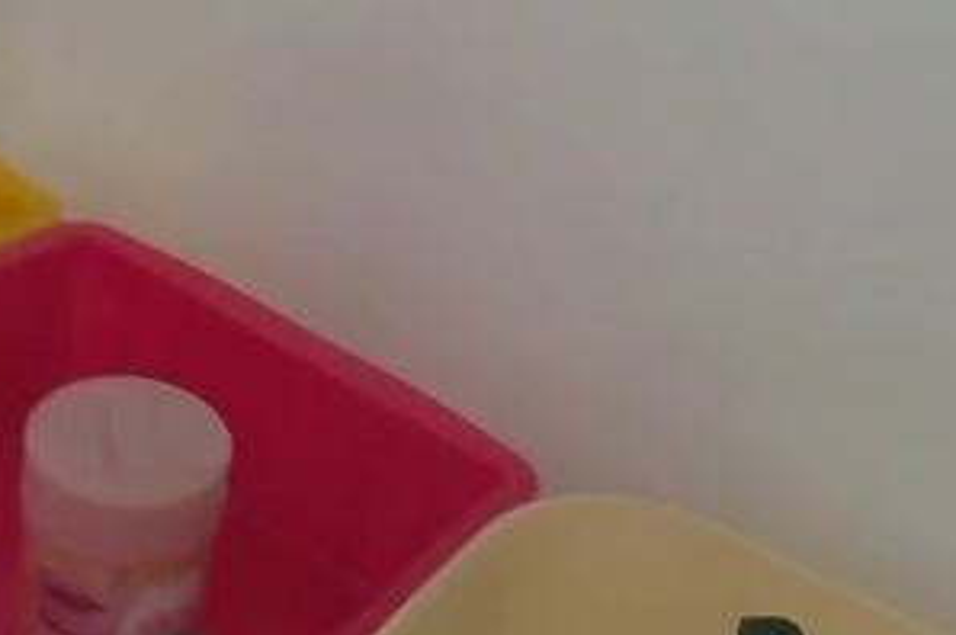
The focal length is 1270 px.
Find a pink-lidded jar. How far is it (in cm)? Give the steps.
Pixel: (129, 453)
Opposite edges: (27, 543), (210, 550)
Size in pixels = √((210 − 27)² + (550 − 543)²) = 183 px
Physical size ≈ 4.3 cm
Distance = focal length × physical size / size in pixels = 1270 × 4.3 / 183 = 29.8 cm
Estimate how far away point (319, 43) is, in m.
0.429
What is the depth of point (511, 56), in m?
0.395
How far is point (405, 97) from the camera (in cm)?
42.0
